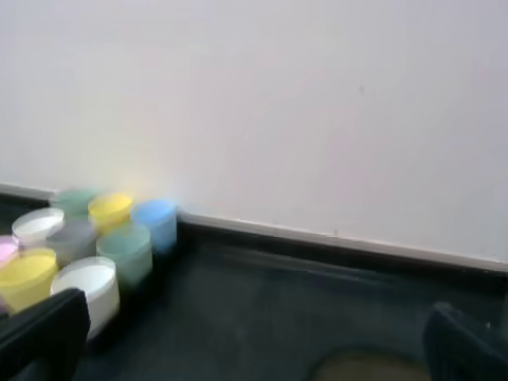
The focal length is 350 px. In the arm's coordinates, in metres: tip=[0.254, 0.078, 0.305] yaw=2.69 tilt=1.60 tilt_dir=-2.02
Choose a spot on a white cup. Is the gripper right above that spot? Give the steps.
White cup: pixel (89, 275)
Going straight down, the gripper lands: below the picture
Error right in the picture ≈ -0.246 m
Error up in the picture ≈ 0.284 m
Picture right, in the arm's axes = (cos(yaw), sin(yaw)) = (cos(2.69), sin(2.69)) = (-0.900, 0.436)
Picture up, in the arm's axes = (-sin(yaw), cos(yaw)) = (-0.436, -0.900)
Move = error right × picture right + error up × picture up = -0.246 × (-0.900, 0.436) + 0.284 × (-0.436, -0.900) = (0.098, -0.363) m
New position = tip + move = (0.254, 0.078) + (0.098, -0.363) = (0.352, -0.285) m
Length of the move = √(0.098² + (-0.363)²) = 0.376 m
Lined up (within 0.02 m)? 0.376 ≥ 0.02, so no
